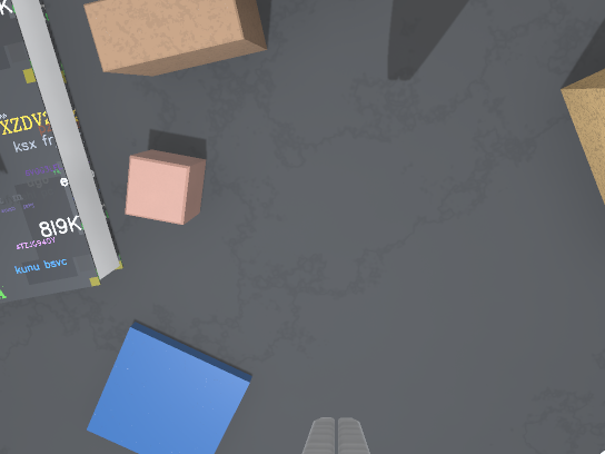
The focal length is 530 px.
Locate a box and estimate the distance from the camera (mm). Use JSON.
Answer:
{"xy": [176, 26], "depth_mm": 240}

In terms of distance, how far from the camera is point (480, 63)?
28.7 cm

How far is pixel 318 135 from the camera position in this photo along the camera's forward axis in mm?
307

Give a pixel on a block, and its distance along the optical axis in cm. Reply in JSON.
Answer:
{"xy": [165, 186], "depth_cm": 29.0}

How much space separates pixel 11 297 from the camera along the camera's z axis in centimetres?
31.8

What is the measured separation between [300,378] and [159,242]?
125mm

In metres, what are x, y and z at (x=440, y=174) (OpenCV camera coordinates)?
(0.081, -0.031, 0.304)

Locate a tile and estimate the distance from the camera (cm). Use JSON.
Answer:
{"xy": [168, 401], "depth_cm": 35.1}

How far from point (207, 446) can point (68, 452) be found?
0.334ft

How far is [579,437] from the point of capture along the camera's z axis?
0.335m

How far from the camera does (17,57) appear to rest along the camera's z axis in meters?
0.284

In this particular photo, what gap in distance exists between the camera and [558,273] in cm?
31.1

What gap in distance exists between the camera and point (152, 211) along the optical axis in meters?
0.294

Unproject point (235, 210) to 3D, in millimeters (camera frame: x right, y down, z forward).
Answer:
(-40, -10, 323)

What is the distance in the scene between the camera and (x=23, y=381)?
368mm
